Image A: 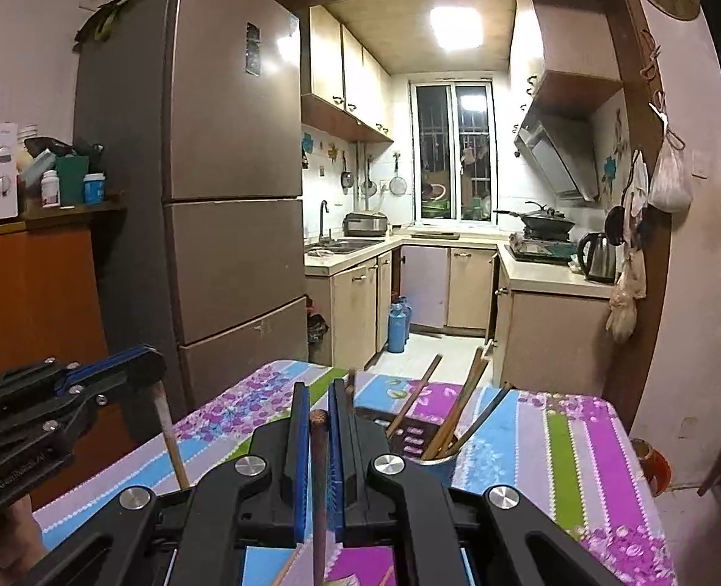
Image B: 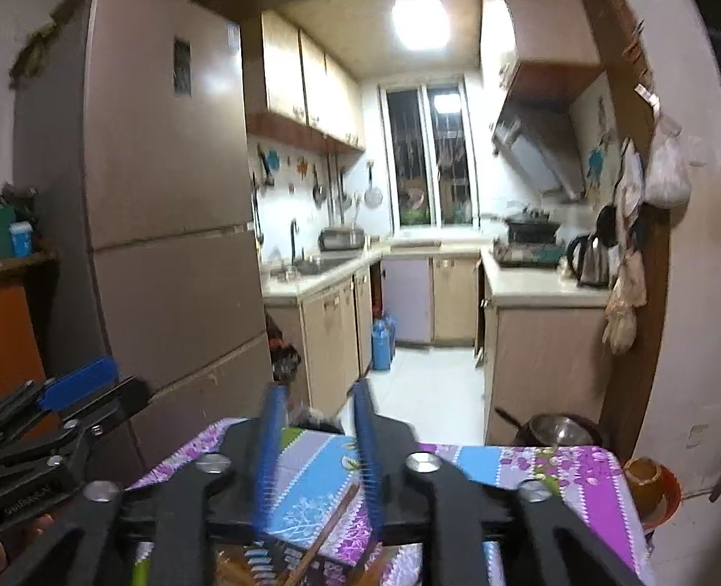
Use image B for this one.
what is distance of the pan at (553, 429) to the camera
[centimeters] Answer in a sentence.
It's roughly 127.0 centimeters from the lens.
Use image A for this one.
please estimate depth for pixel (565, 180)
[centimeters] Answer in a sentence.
Pixel (565, 180) sits about 201.1 centimeters away.
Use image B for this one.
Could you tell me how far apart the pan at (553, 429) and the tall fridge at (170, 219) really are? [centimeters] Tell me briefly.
Around 147.9 centimeters.
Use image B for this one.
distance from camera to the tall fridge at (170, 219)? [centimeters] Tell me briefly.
80.7 centimeters, roughly.
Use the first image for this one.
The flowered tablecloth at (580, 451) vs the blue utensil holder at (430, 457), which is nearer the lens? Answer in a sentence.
The blue utensil holder is the nearer one.
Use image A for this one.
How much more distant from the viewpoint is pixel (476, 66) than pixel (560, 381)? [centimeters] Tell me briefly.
Approximately 130.7 centimeters.
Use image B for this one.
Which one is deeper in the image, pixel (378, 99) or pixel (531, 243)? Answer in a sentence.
Pixel (378, 99), it's more distant.
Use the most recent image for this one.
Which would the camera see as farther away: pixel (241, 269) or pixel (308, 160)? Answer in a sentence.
Pixel (308, 160) is more distant.
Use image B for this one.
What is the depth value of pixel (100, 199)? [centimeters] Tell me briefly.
Depth: 62.2 centimeters.
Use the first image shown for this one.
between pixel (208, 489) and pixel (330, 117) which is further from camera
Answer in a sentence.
I'd go with pixel (330, 117).
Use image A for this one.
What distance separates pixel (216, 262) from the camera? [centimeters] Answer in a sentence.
The depth is 90.8 centimeters.
